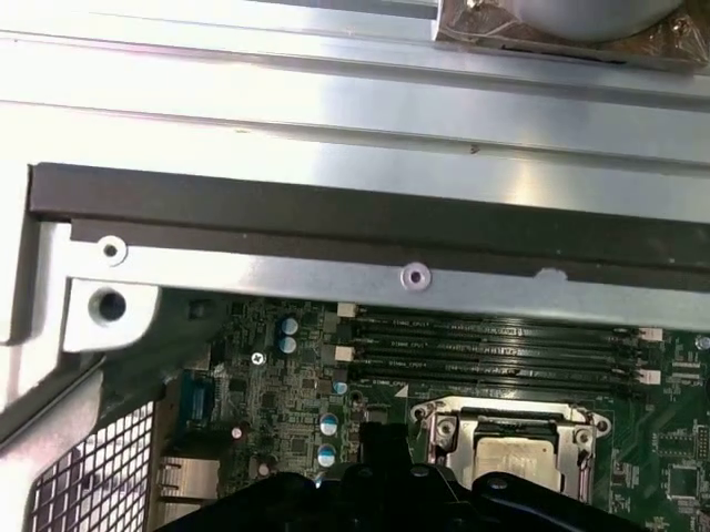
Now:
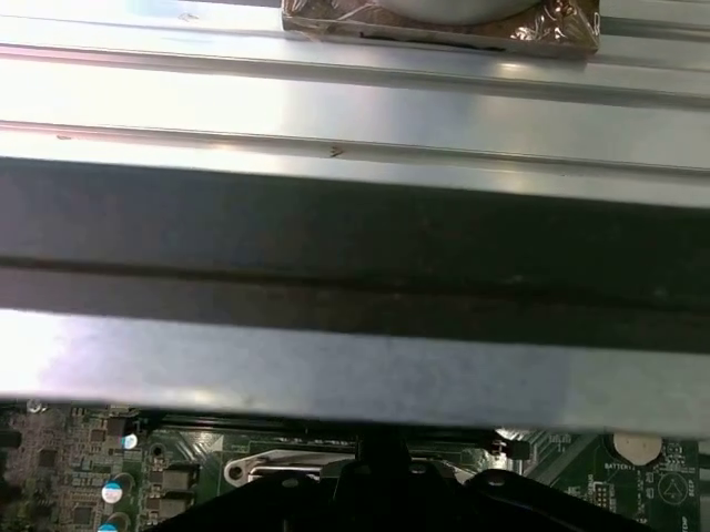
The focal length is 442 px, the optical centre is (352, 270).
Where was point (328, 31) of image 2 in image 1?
[476, 43]
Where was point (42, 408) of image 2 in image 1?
[263, 360]
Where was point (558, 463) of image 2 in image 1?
[669, 411]
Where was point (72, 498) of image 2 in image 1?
[289, 432]
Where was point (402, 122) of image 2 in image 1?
[534, 125]
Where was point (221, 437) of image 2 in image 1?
[406, 385]
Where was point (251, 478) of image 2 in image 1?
[431, 418]
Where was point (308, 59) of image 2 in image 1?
[456, 67]
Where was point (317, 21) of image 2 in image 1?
[470, 35]
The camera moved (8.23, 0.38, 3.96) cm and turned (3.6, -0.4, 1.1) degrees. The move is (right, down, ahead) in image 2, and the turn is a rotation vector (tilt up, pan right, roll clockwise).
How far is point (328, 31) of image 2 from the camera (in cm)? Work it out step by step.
Match in image 1: (476, 43)
Lens distortion: small
Without the rotation = (476, 43) rotated by (-3.6, 0.4, -1.1) degrees = (472, 74)
Parallax in x = 472 - 328 = 144 px
Pixels from centre = 472 - 352 = 120 px
Depth = (focal length * move right - pixels from centre * move ahead) / parallax = (442 * 8.23 - 120 * 3.96) / 144 = (3637.66 - 475.2) / 144 = 3162.46 / 144 = 22.0 cm
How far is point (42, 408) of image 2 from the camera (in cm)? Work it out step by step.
Match in image 1: (263, 360)
Lens distortion: small
Without the rotation = (263, 360) rotated by (-3.6, 0.4, -1.1) degrees = (267, 391)
Parallax in x = 267 - 42 = 225 px
Pixels from centre = 267 - 352 = -85 px
Depth = (focal length * move right - pixels from centre * move ahead) / parallax = (442 * 8.23 - (-85) * 3.96) / 225 = (3637.66 - (-336.6)) / 225 = 3974.26 / 225 = 17.7 cm
